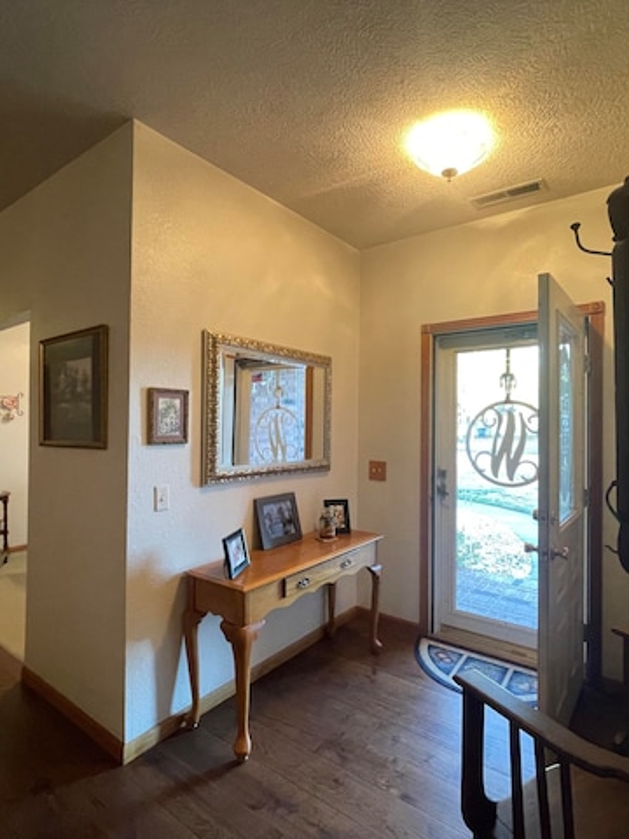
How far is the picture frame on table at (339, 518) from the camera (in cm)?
285.0
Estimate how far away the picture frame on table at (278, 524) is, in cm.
259.1
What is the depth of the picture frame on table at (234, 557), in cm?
207.8
